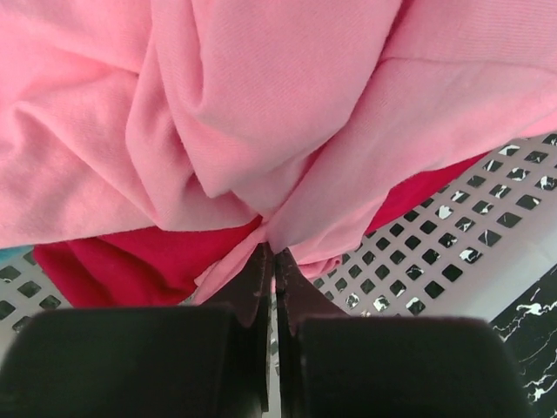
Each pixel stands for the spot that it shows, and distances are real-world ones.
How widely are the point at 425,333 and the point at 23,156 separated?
11.6cm

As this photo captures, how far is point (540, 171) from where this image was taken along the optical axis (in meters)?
0.14

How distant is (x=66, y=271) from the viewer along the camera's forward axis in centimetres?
14.1

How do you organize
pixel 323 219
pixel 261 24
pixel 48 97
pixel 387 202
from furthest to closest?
pixel 387 202 → pixel 323 219 → pixel 48 97 → pixel 261 24

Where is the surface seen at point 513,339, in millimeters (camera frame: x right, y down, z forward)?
(184, 100, 264)

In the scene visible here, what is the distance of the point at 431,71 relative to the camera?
0.09 metres

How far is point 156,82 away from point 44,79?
0.04m

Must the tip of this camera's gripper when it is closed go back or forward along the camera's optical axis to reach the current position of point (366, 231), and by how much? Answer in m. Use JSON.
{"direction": "forward", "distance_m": 0.029}

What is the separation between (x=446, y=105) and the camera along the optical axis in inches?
3.99

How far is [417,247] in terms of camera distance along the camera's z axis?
0.527 ft

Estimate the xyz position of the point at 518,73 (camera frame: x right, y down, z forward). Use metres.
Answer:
(0.069, -0.040, 0.097)

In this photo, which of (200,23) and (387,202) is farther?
(387,202)

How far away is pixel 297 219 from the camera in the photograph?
0.12 meters

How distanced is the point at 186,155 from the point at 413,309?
110 mm

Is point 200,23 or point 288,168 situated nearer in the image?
point 200,23

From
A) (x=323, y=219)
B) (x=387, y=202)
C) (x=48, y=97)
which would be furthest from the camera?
(x=387, y=202)

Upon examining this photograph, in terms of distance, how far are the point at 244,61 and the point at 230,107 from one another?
0.01m

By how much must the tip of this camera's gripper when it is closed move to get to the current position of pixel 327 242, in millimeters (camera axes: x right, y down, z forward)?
(25, -5, 16)

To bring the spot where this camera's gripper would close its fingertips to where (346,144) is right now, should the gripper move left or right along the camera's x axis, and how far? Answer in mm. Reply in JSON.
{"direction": "right", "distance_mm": 22}

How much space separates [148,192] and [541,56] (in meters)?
0.12

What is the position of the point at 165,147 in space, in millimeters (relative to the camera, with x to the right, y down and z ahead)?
(-32, -18, 96)

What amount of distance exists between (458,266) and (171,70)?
0.13 metres

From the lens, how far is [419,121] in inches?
4.07

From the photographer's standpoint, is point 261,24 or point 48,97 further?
point 48,97

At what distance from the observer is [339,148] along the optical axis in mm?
103

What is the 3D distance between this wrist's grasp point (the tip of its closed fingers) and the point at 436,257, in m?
0.07

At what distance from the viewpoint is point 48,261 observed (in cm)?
13.9
